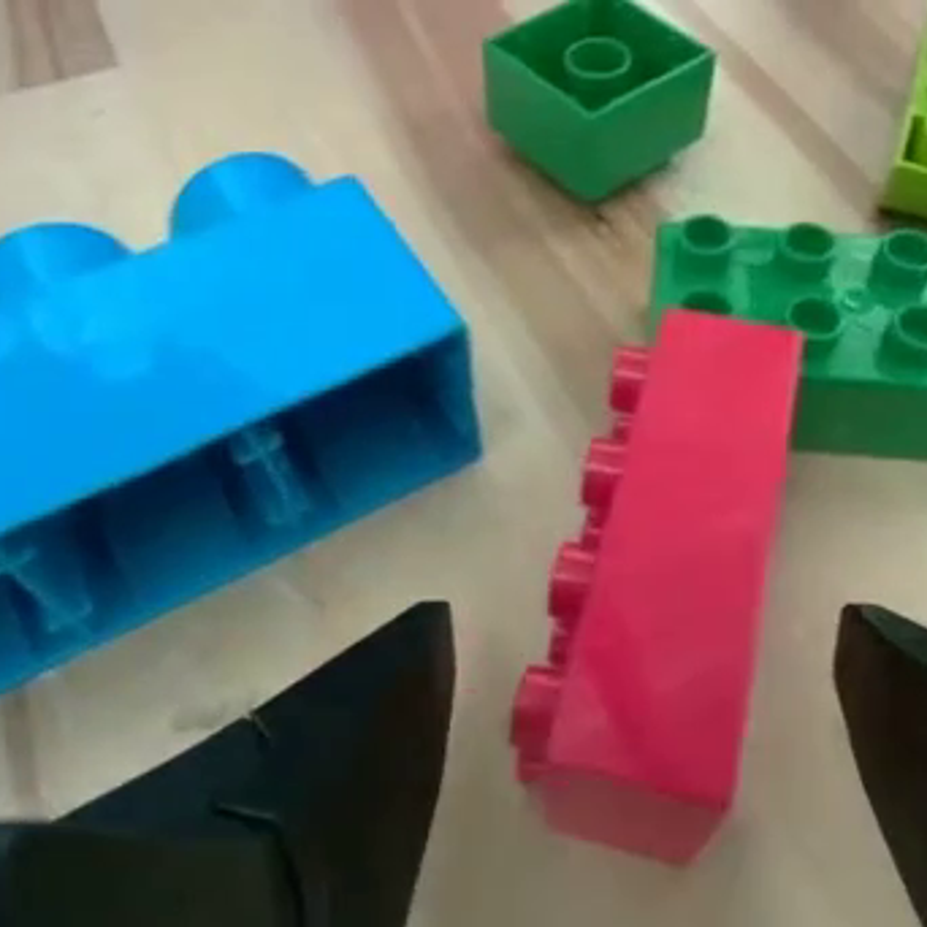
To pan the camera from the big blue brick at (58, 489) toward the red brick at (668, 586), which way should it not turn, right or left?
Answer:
left
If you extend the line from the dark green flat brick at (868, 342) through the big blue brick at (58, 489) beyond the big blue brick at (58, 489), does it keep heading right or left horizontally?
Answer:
left
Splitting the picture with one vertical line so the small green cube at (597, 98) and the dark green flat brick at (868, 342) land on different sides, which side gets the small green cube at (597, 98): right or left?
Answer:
left
